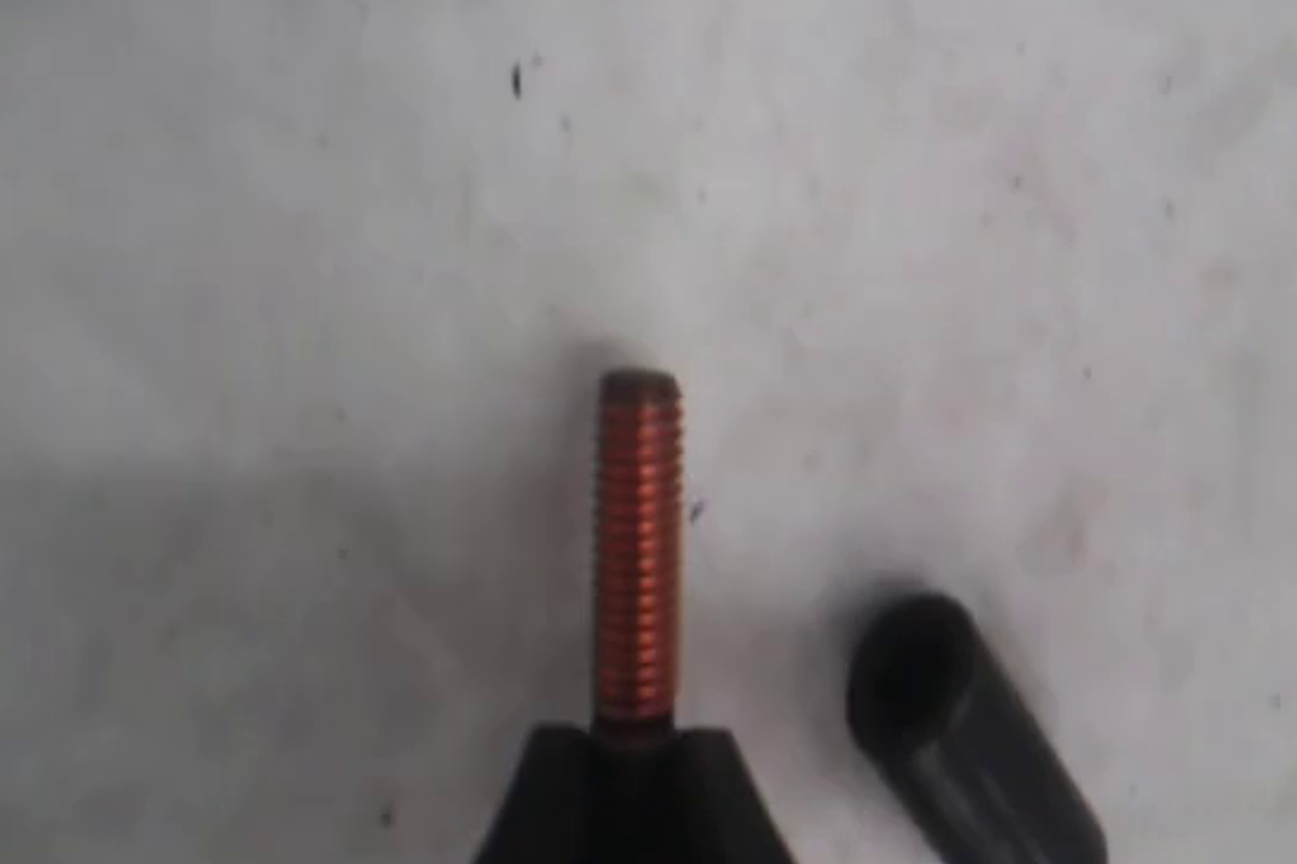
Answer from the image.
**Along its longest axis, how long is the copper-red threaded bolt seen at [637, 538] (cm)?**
3.5 cm

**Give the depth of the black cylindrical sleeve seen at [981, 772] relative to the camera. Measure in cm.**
12.9 cm

